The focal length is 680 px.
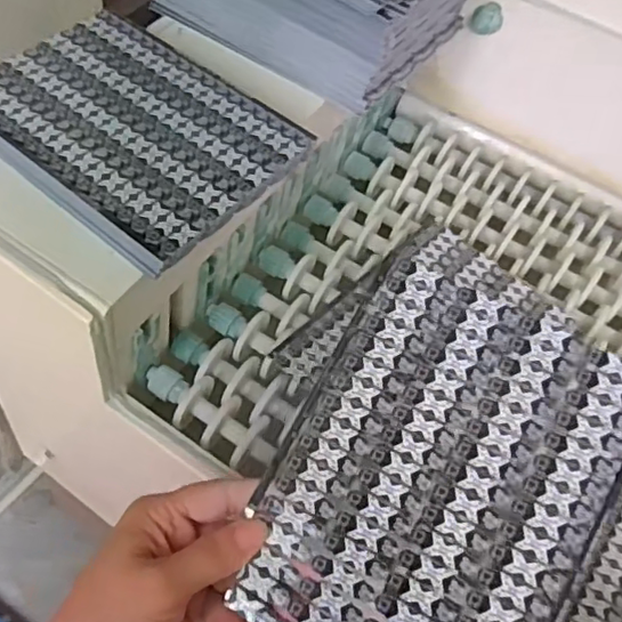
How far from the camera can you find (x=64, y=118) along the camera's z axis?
0.418 meters

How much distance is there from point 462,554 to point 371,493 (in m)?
0.048

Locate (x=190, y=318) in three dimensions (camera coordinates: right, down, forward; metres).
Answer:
(-0.092, 0.006, 0.503)

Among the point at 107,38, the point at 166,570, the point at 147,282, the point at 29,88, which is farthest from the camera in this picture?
the point at 107,38

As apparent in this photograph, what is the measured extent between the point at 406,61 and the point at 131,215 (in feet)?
0.832

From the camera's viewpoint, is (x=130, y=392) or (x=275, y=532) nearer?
(x=275, y=532)

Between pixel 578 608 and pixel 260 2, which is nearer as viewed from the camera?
pixel 578 608

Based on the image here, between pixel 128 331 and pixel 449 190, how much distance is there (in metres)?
0.344

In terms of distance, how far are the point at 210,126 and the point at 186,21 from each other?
13.9 cm

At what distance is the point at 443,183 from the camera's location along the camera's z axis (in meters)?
0.631

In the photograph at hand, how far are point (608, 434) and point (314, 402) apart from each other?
13.6cm

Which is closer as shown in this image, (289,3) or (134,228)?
(134,228)

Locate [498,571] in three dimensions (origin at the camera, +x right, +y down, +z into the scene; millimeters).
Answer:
(82, 118, 324)

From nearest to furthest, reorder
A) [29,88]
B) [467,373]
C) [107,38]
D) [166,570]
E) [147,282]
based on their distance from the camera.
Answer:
[166,570] → [467,373] → [147,282] → [29,88] → [107,38]

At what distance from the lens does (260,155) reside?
0.429 meters

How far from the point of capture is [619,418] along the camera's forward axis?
341mm

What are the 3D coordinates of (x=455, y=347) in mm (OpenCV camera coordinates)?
(70, 18, 353)

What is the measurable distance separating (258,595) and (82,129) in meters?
0.291

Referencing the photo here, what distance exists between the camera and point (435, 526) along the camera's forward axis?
330 mm

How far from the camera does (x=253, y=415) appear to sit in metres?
0.463

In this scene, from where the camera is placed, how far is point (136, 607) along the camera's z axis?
29.5 centimetres

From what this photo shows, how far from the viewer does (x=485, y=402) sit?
34.6 centimetres

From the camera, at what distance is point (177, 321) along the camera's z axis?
0.480 metres
